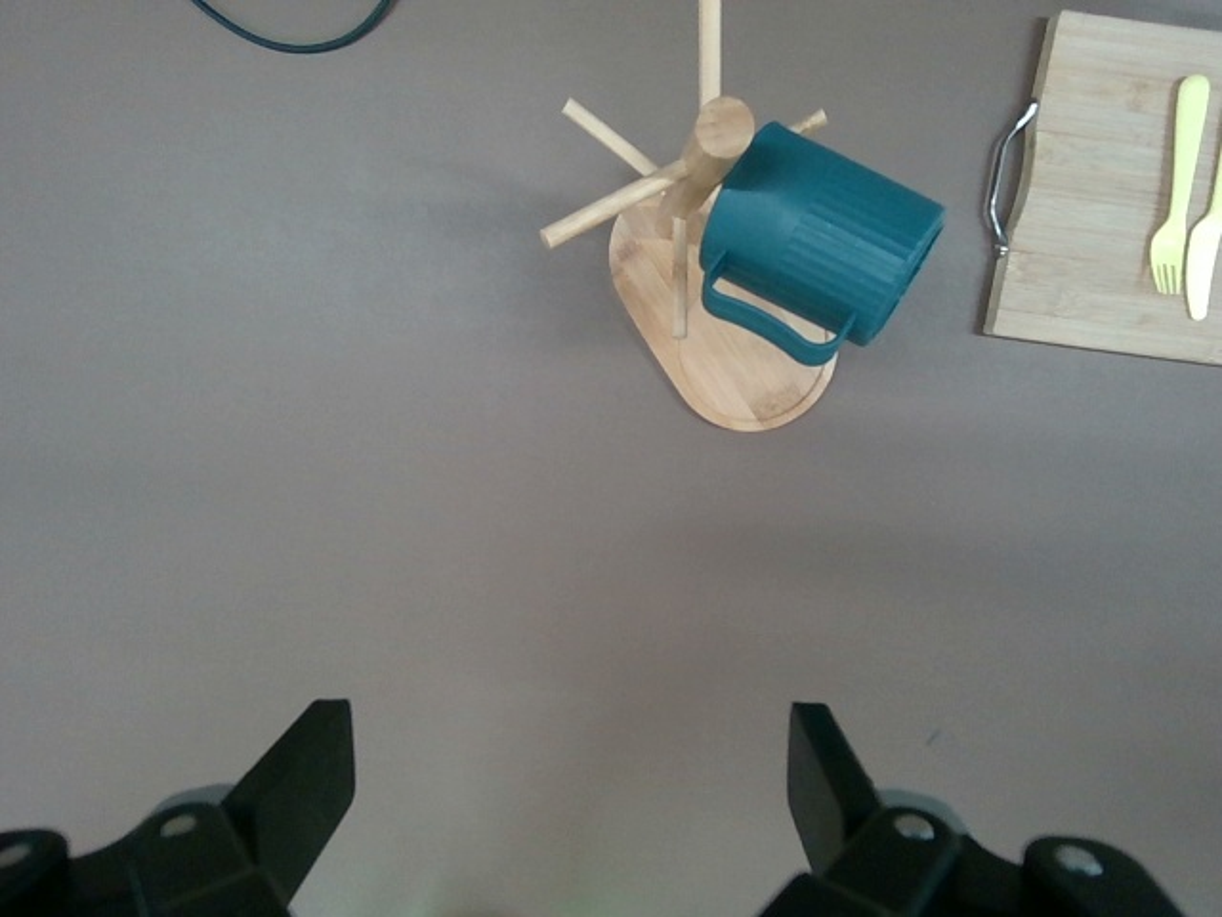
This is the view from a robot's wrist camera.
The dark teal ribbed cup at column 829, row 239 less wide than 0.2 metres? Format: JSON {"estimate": true}
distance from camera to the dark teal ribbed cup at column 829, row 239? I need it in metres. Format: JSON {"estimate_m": 0.338}
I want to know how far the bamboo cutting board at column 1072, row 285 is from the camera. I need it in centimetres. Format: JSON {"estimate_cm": 58.1}
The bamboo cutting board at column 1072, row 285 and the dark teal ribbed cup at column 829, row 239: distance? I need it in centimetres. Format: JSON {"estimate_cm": 35.9}
